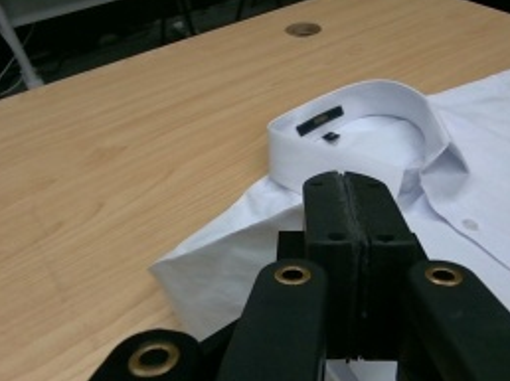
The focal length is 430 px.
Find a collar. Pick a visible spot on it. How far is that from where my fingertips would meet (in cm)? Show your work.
Where the fingertips would meet: at (344, 215), depth ≈ 11.2 cm
Collar: at (307, 152), depth ≈ 33.0 cm
Forward = object depth - fingertip depth = 33.0 - 11.2 = 21.8 cm
Right of the fingertips ≈ -0.9 cm
Down from the fingertips ≈ -4.4 cm
Straight-line distance = √(forward² + right² + down²) = √(21.8² + (-0.9)² + (-4.4)²) = 22.3 cm
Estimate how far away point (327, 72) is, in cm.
49.9
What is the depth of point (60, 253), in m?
0.313
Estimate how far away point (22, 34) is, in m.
1.957
